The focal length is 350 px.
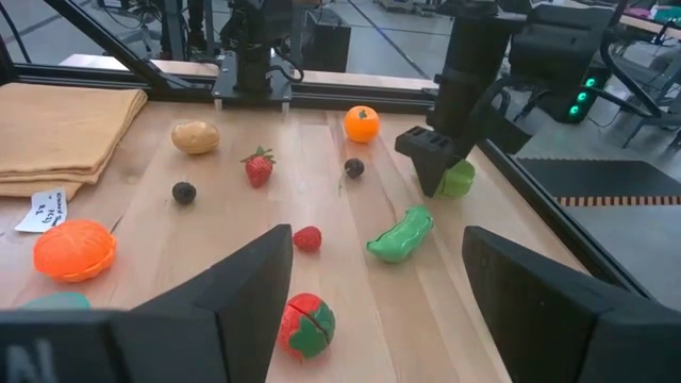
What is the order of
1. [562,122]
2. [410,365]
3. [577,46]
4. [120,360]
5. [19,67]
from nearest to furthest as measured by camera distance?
[120,360] < [410,365] < [577,46] < [19,67] < [562,122]

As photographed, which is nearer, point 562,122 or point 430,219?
point 430,219

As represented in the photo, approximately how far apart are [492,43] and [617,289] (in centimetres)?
32.6

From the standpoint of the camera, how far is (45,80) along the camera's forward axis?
1.657ft

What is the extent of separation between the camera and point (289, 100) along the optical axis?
0.563 meters

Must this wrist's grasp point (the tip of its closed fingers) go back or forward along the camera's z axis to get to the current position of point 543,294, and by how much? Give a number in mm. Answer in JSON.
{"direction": "back", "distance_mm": 41}

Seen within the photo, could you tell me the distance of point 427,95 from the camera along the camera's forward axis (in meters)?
0.666

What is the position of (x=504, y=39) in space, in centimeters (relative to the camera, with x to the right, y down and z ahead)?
(16.1, -14.4, 33.1)

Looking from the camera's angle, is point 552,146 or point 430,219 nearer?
point 430,219

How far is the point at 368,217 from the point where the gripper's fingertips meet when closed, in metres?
0.282

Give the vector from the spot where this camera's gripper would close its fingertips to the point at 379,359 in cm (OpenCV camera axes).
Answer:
(2.0, 11.1, 15.0)

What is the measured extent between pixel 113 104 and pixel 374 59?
3221 mm

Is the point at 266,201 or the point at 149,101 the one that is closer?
the point at 266,201

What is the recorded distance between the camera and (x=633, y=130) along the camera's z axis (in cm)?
277.2

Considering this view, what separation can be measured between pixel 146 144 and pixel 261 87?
0.201 metres

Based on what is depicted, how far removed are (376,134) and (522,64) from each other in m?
0.233

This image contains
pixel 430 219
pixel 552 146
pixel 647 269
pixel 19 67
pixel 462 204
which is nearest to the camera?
pixel 430 219

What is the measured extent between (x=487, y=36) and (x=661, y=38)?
3.779m

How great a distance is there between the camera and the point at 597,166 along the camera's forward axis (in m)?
2.411

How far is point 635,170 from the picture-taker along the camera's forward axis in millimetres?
2442

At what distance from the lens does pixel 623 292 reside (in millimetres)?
64

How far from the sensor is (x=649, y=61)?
2.944m

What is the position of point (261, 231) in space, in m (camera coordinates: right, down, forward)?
(-0.079, 0.044, 0.350)

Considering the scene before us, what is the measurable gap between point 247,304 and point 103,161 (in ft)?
1.311

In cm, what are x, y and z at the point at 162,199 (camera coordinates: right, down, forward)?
(-19.0, 1.2, 36.6)

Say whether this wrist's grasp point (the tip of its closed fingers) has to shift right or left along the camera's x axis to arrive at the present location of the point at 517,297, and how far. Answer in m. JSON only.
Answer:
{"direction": "right", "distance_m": 0.029}

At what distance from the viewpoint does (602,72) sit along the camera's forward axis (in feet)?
9.241
